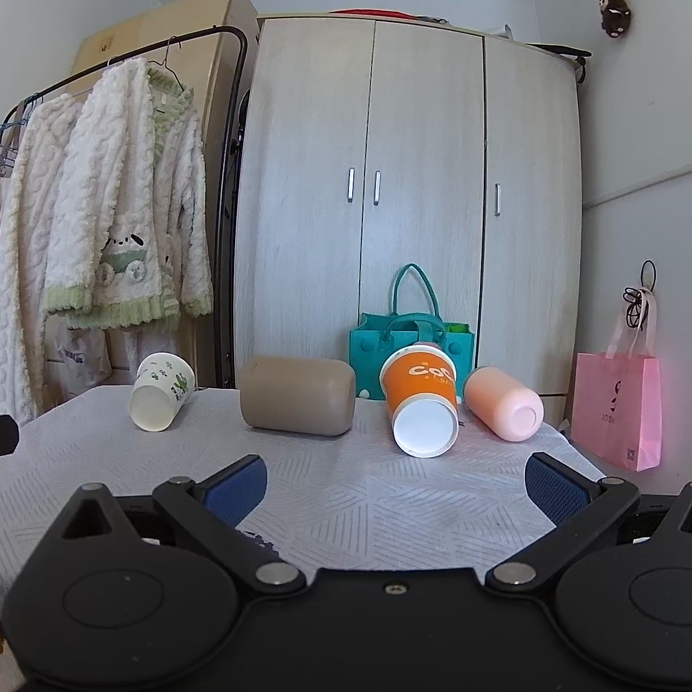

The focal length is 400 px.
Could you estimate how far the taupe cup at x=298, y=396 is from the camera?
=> 0.366 m
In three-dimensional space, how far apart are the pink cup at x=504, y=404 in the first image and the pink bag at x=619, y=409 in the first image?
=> 0.635 m
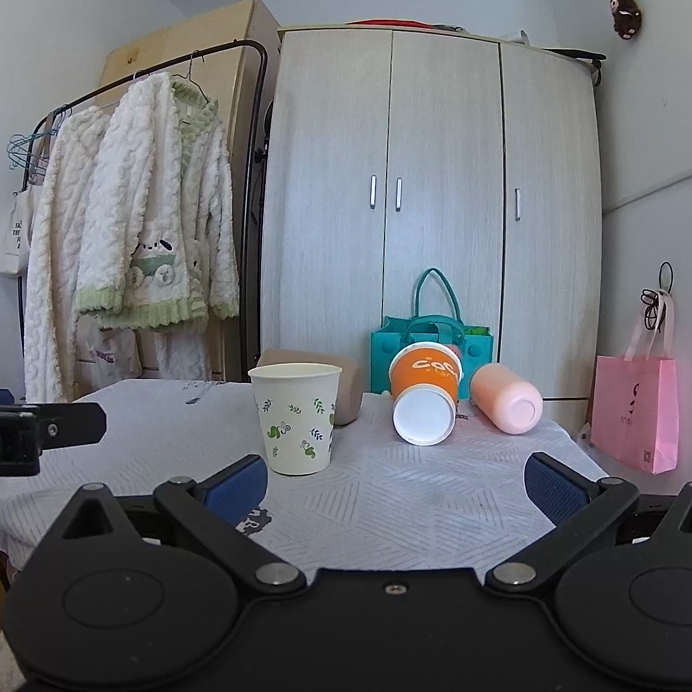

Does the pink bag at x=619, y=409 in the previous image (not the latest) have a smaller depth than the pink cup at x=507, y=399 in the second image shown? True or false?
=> false
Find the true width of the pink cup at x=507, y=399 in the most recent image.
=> 0.057 m
